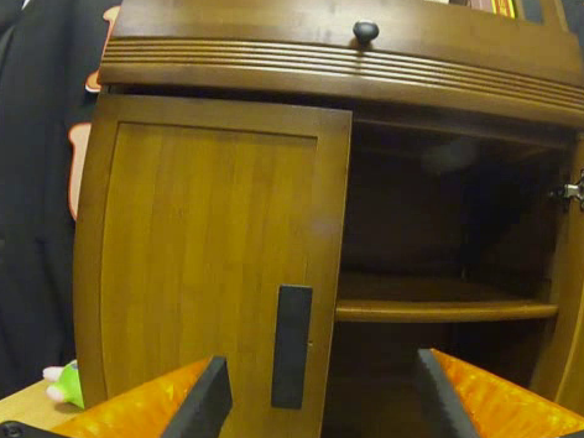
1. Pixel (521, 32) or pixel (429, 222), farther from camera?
pixel (429, 222)
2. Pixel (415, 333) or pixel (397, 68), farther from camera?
pixel (415, 333)
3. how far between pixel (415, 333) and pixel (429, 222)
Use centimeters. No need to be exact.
27 centimeters
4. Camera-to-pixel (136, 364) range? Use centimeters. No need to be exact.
39 centimeters
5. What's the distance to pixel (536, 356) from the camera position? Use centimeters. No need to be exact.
41 centimeters
